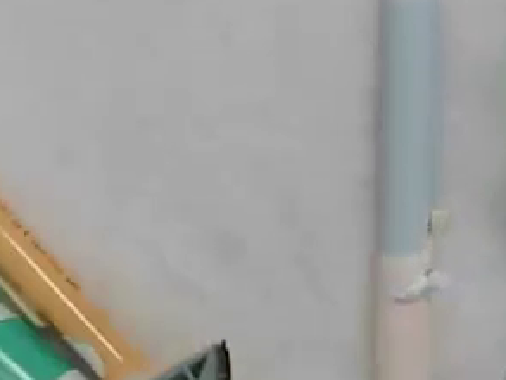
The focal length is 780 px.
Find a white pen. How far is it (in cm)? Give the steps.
Position in the image: (410, 14)
Opposite edges: (379, 249), (430, 250)
Apparent size = √((430 − 379)² + (250 − 249)²) = 51 px
Real size ≈ 1.2 cm
Depth = focal length × real size ÷ apparent size = 780 × 1.2 ÷ 51 = 18.4 cm
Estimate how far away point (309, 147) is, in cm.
18.9
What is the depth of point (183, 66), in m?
0.195
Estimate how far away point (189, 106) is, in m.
0.194
